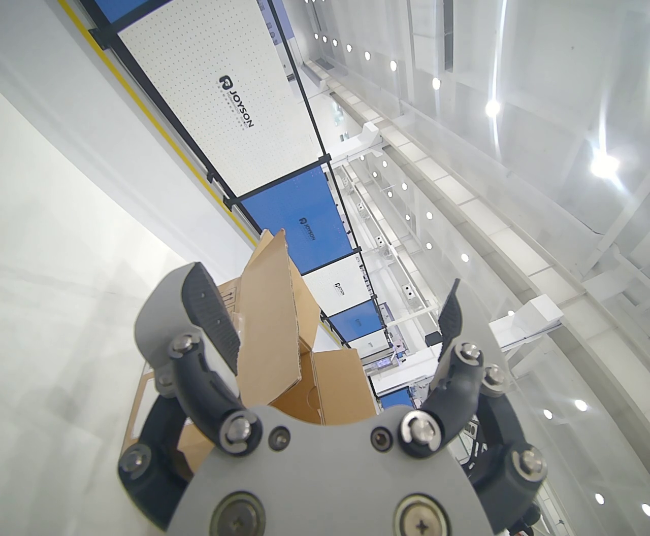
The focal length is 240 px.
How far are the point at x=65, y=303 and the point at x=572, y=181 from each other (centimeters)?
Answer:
Just about 648.6 cm.
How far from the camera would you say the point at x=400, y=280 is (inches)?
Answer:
It's 317.5 in away.
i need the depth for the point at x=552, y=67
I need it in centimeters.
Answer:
It's 363.2 cm away.
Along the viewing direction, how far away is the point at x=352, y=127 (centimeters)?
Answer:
857.8 cm, roughly.
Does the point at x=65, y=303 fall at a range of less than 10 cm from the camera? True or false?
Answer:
False.
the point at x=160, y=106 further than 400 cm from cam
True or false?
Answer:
False.
